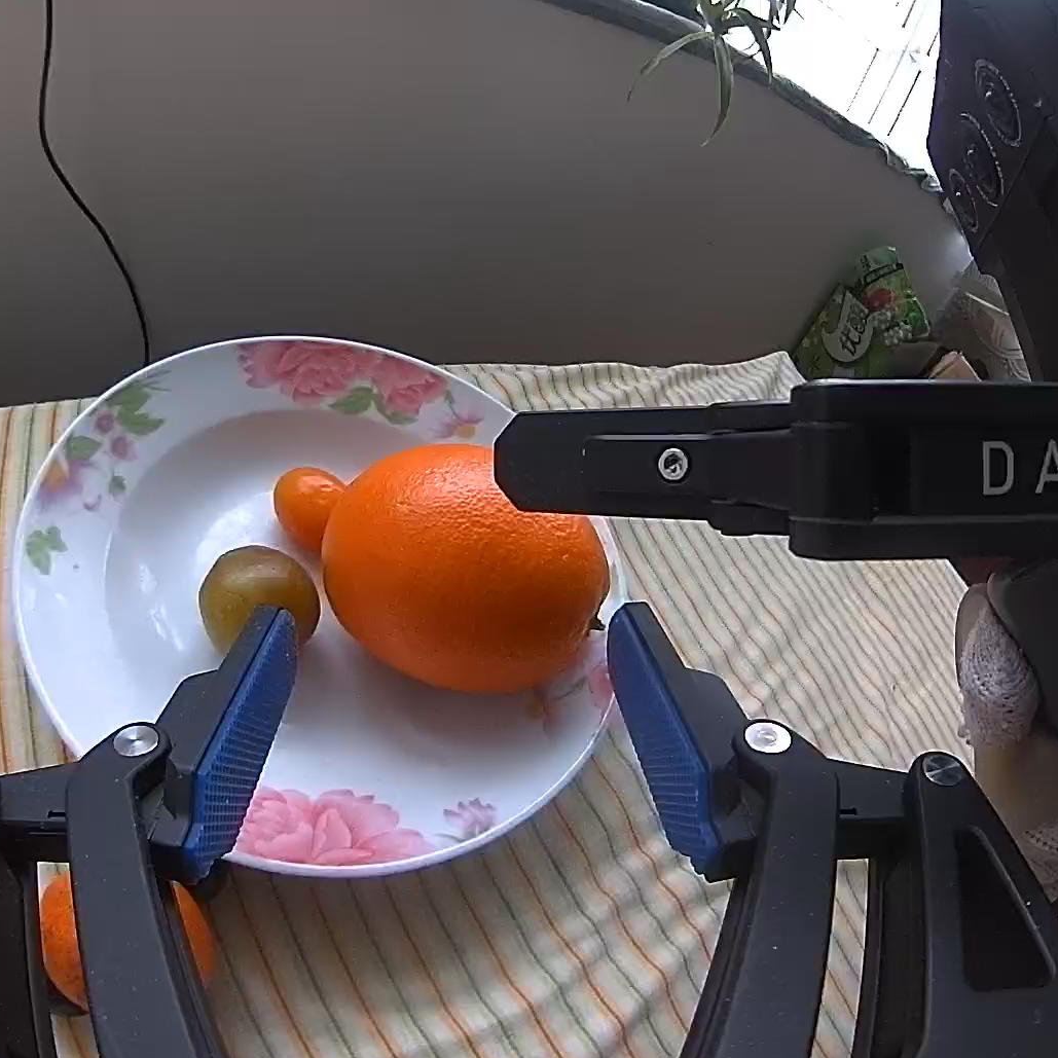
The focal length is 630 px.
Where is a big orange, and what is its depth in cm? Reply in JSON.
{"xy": [465, 592], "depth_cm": 13.9}
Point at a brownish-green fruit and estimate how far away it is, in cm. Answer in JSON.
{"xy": [248, 578], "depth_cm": 15.2}
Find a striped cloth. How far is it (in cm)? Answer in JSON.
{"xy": [430, 995], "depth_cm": 11.4}
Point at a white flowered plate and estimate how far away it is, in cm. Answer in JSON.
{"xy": [385, 773], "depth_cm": 14.2}
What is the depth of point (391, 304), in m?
0.464
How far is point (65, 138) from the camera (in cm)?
27.1
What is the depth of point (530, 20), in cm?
32.8
